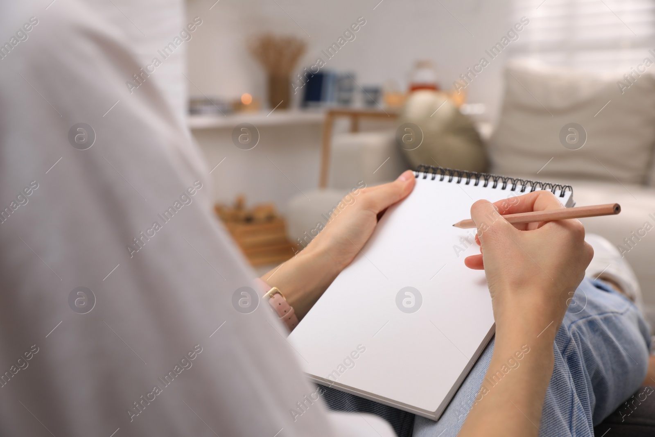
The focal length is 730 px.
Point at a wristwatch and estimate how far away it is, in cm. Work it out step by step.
Location: (281, 308)
Edges: (269, 289), (294, 327)
Size in the image = √((294 - 269)² + (327 - 289)²) = 45 px
Real size ≈ 4.0 cm
Distance = focal length · real size / size in the image = 730 · 4.0 / 45 = 64.9 cm
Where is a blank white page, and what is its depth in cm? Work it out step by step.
Location: (393, 332)
Edges: (357, 393), (473, 181)
Size in the image = √((473 - 357)² + (393 - 181)²) = 242 px
Real size ≈ 20.4 cm
Distance = focal length · real size / size in the image = 730 · 20.4 / 242 = 61.5 cm
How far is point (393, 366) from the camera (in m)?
0.581
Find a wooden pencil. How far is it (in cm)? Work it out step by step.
Location: (553, 215)
Edges: (454, 224), (620, 208)
Size in the image = √((620 - 454)² + (224 - 208)²) = 167 px
Real size ≈ 12.6 cm
Distance = focal length · real size / size in the image = 730 · 12.6 / 167 = 55.1 cm
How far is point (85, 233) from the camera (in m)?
0.314
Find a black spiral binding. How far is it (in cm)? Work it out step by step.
Location: (488, 179)
Edges: (415, 170), (572, 191)
Size in the image = √((572 - 415)² + (191 - 170)²) = 158 px
Real size ≈ 15.0 cm
Distance = focal length · real size / size in the image = 730 · 15.0 / 158 = 69.3 cm
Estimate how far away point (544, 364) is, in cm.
50.4
